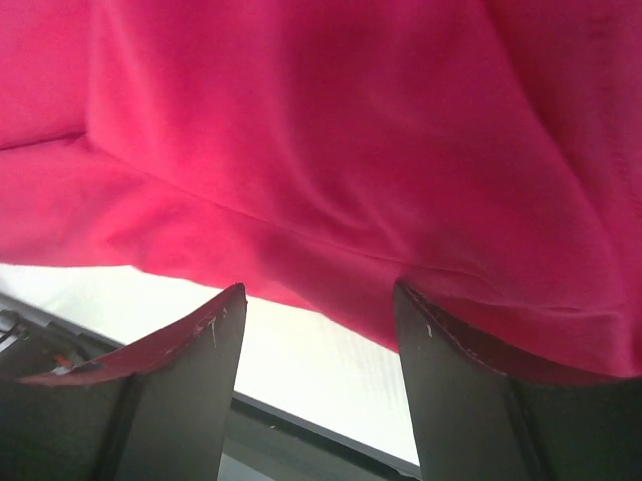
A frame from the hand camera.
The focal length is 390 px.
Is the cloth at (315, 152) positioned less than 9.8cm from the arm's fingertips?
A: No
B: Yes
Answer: B
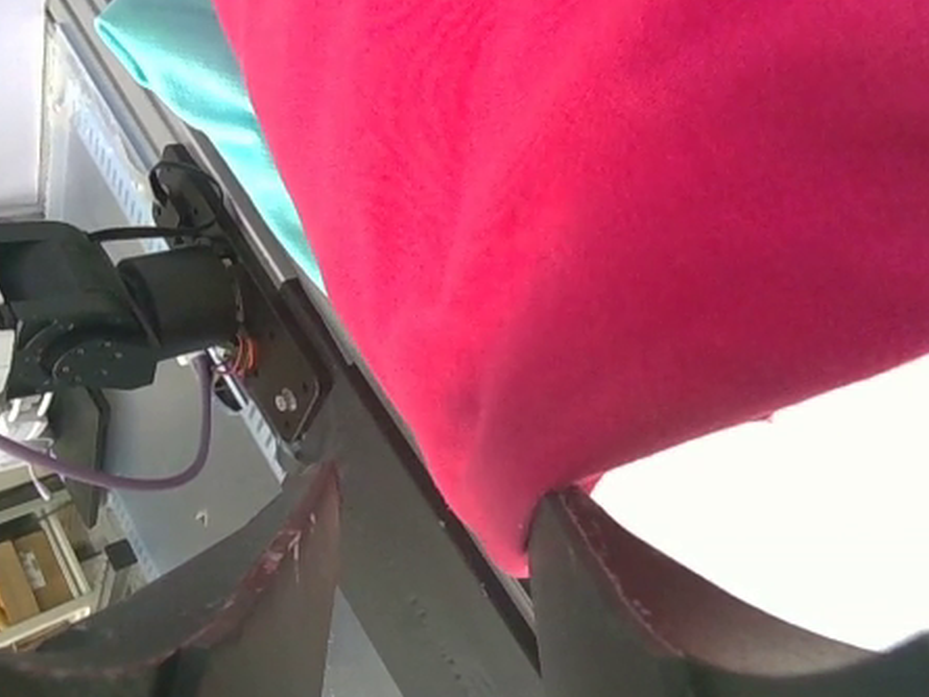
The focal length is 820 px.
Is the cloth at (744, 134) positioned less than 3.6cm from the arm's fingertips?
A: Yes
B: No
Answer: B
